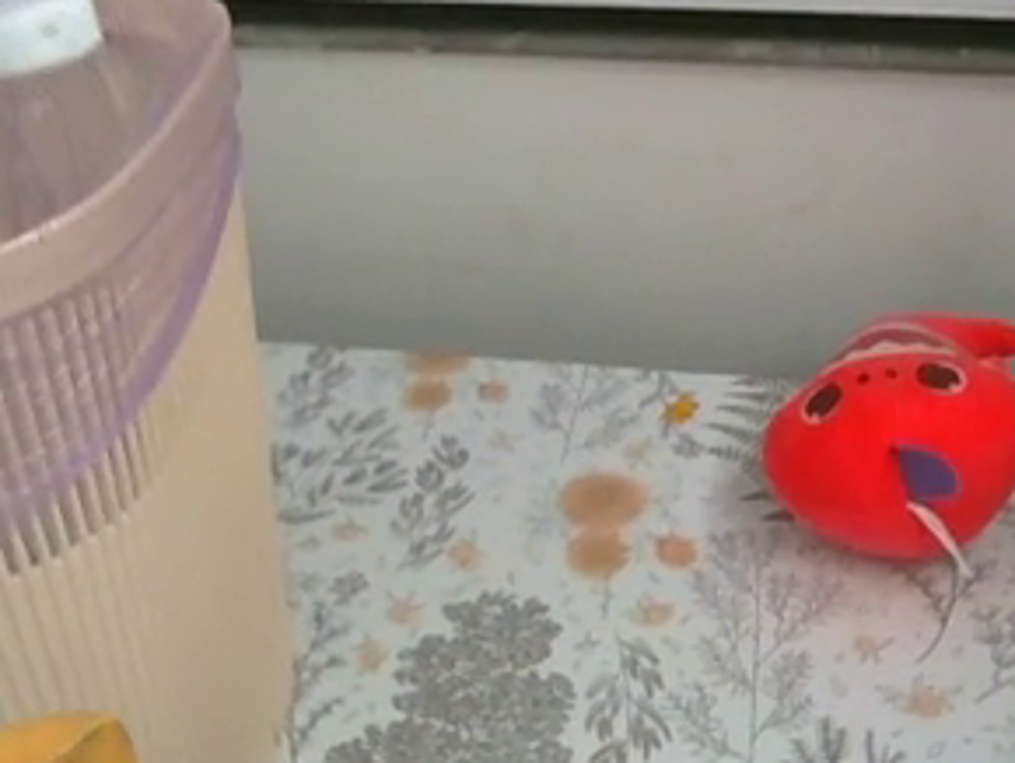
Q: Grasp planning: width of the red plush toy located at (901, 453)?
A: The width across the red plush toy located at (901, 453) works out to 4.0 inches.
